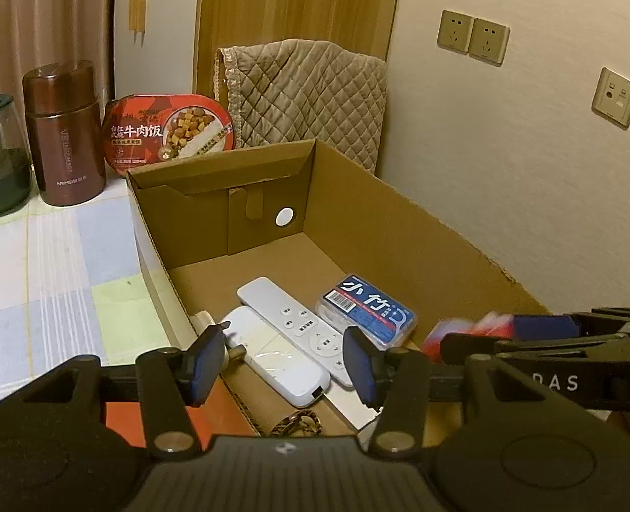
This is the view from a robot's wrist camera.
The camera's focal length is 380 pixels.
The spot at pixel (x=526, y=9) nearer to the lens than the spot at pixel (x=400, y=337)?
No
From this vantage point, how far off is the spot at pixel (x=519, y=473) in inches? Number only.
1.9
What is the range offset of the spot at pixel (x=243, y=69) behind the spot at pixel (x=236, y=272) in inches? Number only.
6.9
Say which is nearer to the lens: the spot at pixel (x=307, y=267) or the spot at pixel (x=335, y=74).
spot at pixel (x=307, y=267)
